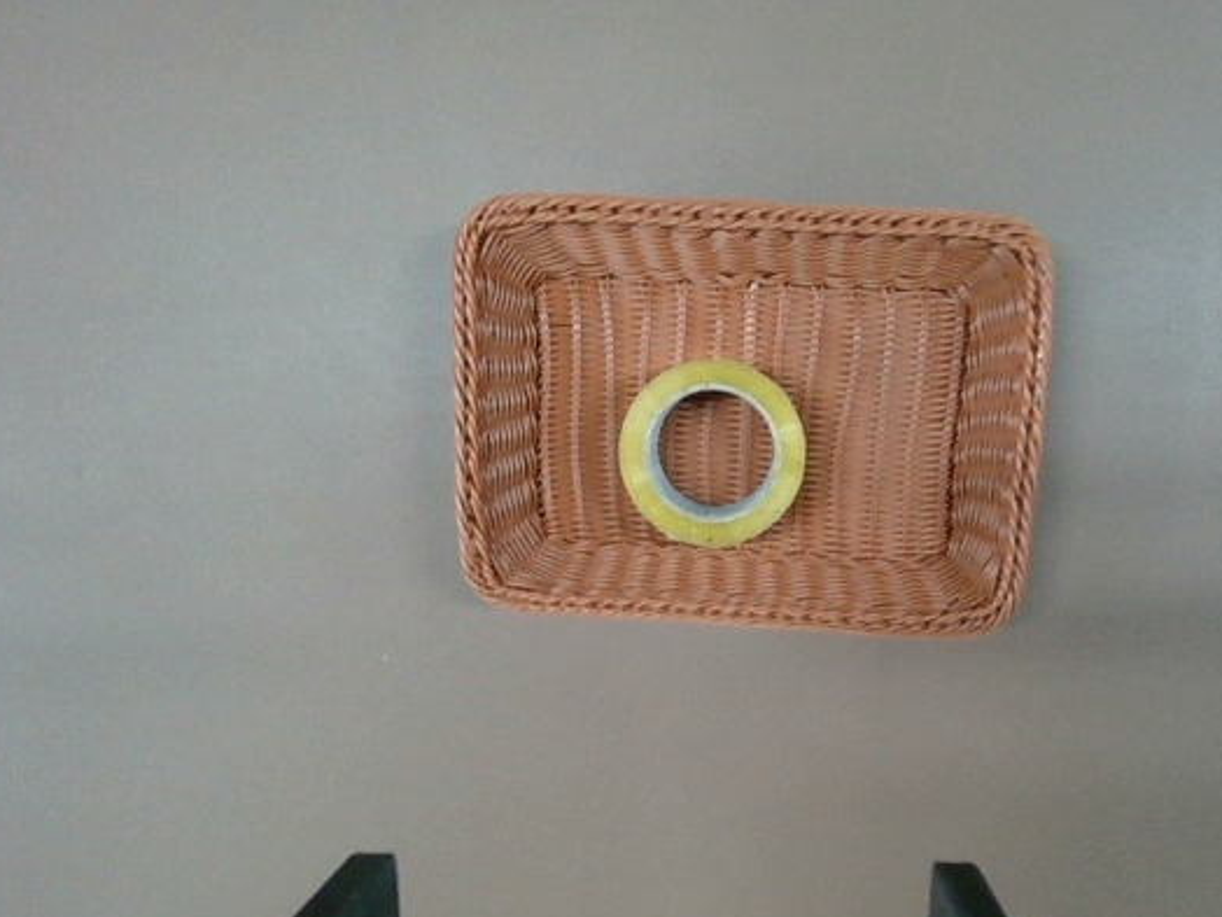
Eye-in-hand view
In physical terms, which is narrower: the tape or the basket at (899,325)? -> the tape
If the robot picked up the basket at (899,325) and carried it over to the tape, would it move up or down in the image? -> down
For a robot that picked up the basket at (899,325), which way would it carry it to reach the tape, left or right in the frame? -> left
